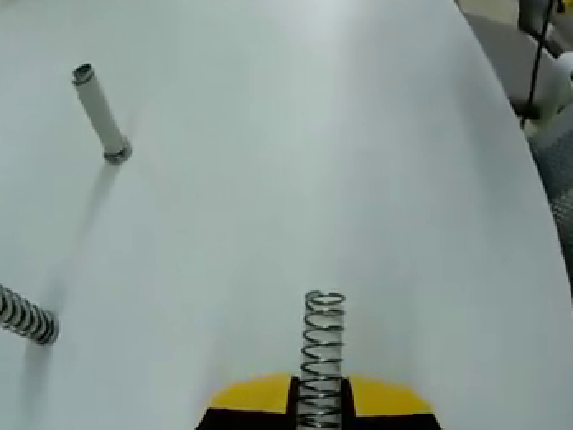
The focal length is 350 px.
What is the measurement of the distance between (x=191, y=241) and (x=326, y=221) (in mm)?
61

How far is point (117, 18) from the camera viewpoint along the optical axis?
0.268 meters

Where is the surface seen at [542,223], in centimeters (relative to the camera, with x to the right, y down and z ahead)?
(14.3, 0.4, 15.7)

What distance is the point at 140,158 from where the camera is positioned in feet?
0.574

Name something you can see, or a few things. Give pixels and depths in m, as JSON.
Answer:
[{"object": "short coil spring", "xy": [321, 348], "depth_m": 0.126}]

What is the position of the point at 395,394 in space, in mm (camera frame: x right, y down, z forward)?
(30, 52, 87)

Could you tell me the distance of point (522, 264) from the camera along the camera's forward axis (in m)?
0.145

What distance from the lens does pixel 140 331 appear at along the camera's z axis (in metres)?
0.129

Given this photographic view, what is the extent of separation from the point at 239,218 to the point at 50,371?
11.5 centimetres

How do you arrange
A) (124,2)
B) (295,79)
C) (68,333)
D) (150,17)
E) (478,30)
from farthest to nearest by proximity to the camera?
(478,30)
(124,2)
(150,17)
(295,79)
(68,333)

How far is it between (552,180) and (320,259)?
16.4 centimetres

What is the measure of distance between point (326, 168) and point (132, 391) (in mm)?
136

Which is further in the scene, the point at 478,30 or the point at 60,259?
the point at 478,30

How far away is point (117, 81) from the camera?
0.698 ft

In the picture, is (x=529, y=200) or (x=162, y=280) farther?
(x=529, y=200)

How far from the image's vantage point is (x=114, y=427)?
10.7 cm

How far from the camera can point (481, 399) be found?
113 millimetres

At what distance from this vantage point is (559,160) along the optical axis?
6.80 inches
